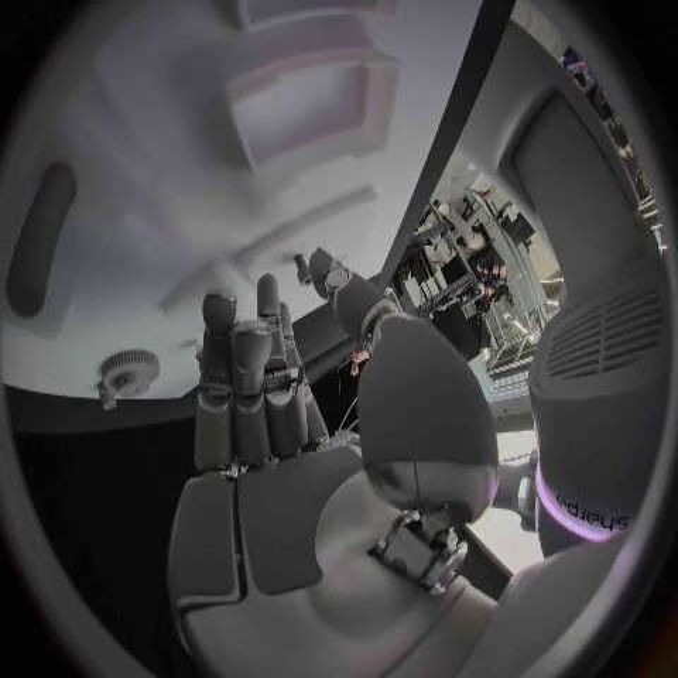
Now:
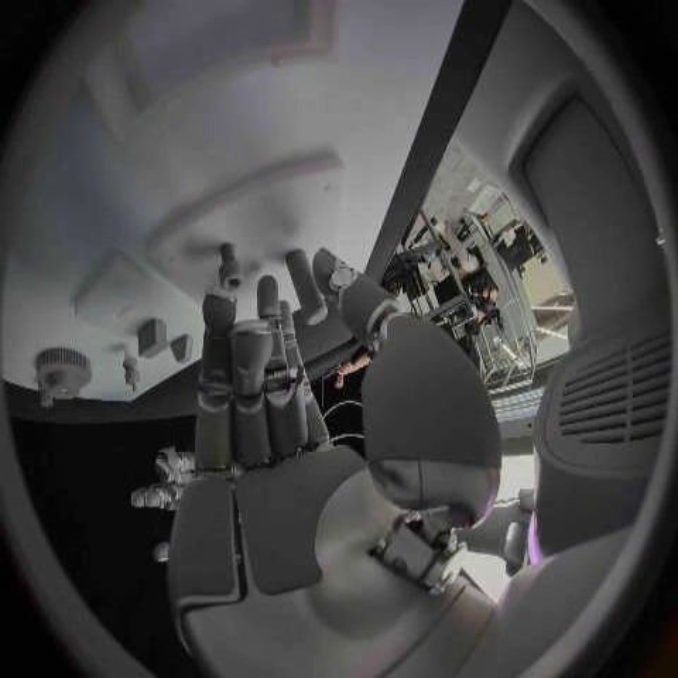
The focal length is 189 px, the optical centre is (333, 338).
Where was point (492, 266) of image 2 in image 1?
[498, 241]
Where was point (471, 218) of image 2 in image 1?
[473, 196]
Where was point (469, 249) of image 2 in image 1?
[474, 227]
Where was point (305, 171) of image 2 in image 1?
[353, 201]
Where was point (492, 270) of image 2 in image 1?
[498, 246]
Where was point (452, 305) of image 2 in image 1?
[460, 285]
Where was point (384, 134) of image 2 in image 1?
[402, 169]
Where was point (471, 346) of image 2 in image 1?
[481, 325]
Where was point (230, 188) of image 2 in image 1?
[306, 215]
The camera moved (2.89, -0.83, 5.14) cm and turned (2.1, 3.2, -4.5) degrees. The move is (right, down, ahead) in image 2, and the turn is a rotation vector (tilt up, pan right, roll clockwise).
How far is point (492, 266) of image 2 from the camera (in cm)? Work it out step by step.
Match in image 1: (498, 241)
Lens distortion: too large to triangulate
Depth by eye ~ 206.1 cm
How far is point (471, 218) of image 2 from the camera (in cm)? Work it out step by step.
Match in image 1: (473, 196)
Lens distortion: too large to triangulate
Depth by eye ~ 191.4 cm
